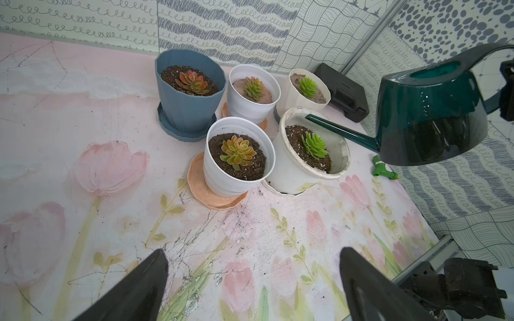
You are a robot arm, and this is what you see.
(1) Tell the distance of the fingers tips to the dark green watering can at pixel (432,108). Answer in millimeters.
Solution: 367 millimetres
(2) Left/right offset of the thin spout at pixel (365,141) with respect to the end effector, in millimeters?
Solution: 234 millimetres right
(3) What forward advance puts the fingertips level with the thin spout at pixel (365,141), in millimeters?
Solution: 288 millimetres
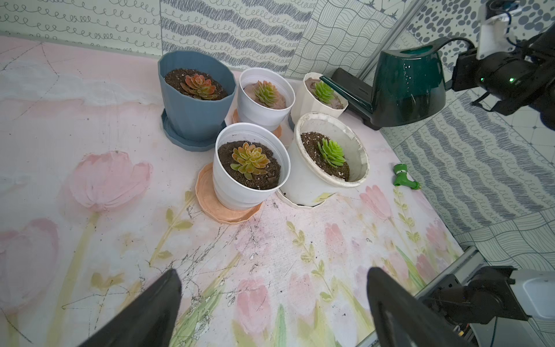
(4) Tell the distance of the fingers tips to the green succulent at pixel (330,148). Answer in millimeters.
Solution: 335 millimetres
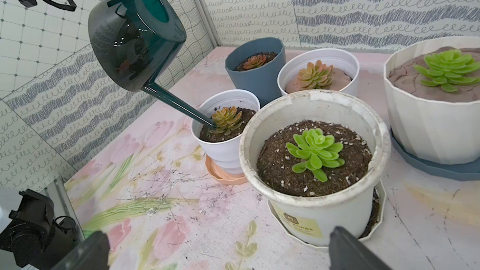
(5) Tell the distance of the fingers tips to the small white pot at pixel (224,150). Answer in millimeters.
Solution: 285 millimetres
